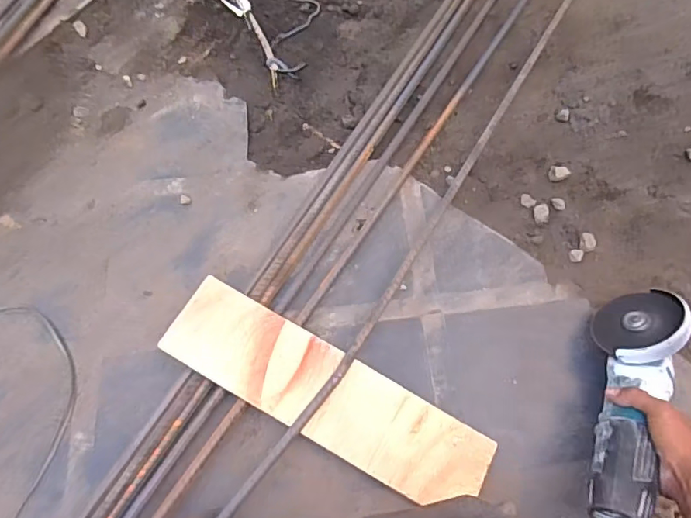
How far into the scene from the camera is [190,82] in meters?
0.83

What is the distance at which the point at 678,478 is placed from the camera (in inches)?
19.54

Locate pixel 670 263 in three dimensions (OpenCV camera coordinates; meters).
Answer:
(0.473, 0.006, 0.737)

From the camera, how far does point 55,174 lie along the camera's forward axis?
783mm

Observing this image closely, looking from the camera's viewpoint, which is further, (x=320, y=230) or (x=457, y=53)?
(x=457, y=53)

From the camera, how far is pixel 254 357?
2.093 feet

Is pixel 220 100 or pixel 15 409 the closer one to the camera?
pixel 15 409

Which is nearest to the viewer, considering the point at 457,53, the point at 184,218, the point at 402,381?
the point at 402,381

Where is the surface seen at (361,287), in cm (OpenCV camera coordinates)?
(2.3, 3.8, 71.0)

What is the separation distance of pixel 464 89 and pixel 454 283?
0.34 metres

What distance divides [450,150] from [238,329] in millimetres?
420

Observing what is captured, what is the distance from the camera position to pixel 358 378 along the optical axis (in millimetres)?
636

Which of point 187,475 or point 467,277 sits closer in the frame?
point 187,475

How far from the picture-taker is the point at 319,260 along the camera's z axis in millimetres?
722

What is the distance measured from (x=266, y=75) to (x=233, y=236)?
11.34 inches

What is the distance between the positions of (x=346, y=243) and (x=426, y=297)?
0.13 metres

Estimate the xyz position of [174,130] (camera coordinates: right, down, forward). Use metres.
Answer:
(-0.264, -0.199, 0.807)

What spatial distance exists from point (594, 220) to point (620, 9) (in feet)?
1.42

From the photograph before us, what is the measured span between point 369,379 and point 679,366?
0.40m

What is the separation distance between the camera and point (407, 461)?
611mm

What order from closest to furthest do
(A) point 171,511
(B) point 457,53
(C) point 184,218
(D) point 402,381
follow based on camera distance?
(A) point 171,511 → (D) point 402,381 → (C) point 184,218 → (B) point 457,53

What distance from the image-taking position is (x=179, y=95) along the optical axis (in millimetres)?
824

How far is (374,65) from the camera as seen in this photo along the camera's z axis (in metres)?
0.88
